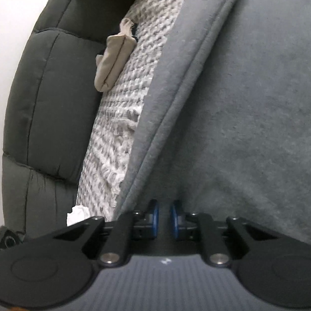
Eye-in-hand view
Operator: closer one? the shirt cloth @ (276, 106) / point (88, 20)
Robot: The shirt cloth @ (276, 106)
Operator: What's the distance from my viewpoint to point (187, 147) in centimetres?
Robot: 14.7 centimeters
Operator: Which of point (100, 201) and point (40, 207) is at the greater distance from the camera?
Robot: Point (40, 207)
